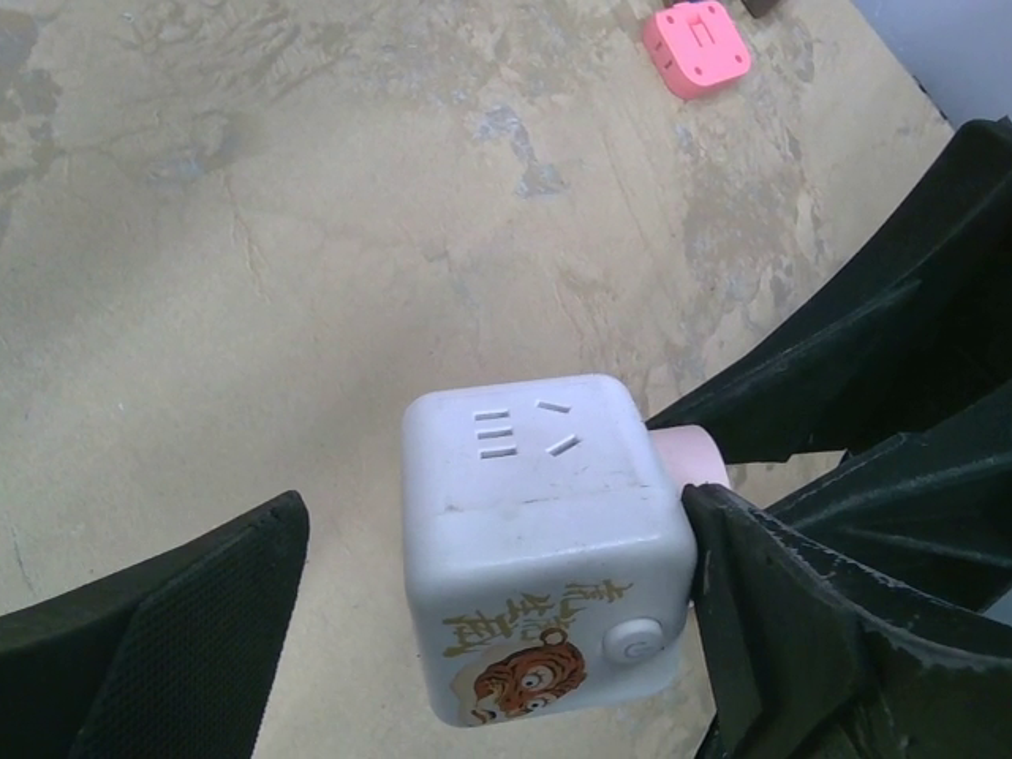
Query: Turned upside down by a half turn, would the image show the pale pink block @ [690, 35] in its right half?
Result: no
Query: When painting this scene from back to front, would the pale pink block @ [690, 35] be painted before the white cube socket?
Result: yes
Query: When painting this scene from back to front, would the white cube socket be painted before the pale pink block @ [690, 35]?
Result: no
